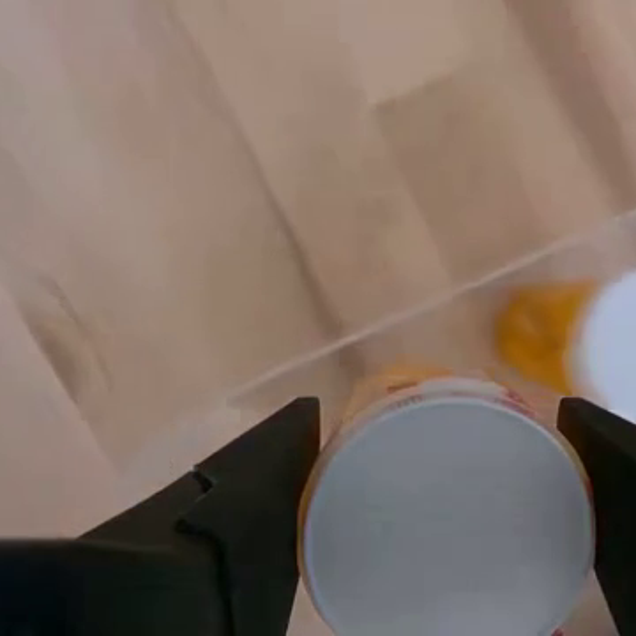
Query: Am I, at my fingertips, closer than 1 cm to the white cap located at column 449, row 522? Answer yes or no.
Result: No
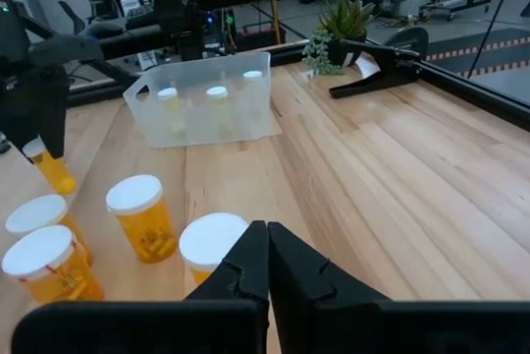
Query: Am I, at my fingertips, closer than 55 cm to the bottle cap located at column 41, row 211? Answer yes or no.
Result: Yes
